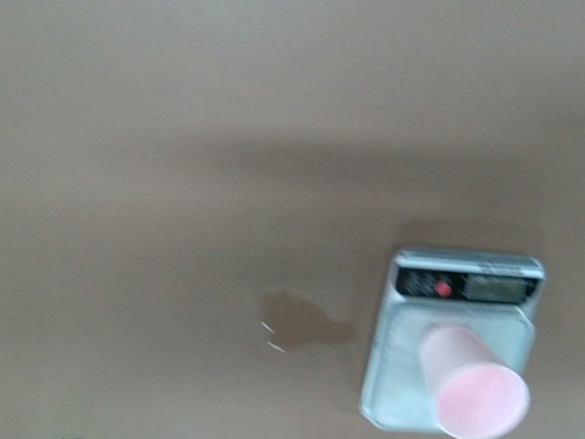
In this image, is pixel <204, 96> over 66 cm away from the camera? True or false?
False.
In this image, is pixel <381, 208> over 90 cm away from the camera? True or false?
False.
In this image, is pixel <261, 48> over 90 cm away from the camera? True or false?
False.
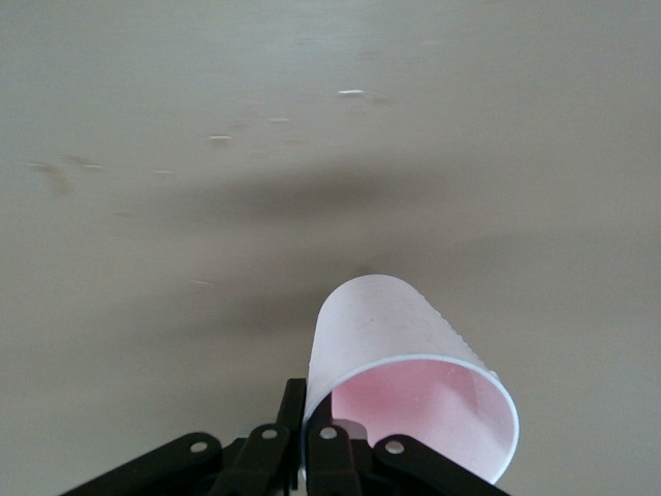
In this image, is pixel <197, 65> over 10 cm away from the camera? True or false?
True.
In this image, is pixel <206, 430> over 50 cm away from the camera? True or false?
False.
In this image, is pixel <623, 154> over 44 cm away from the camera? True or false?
False.
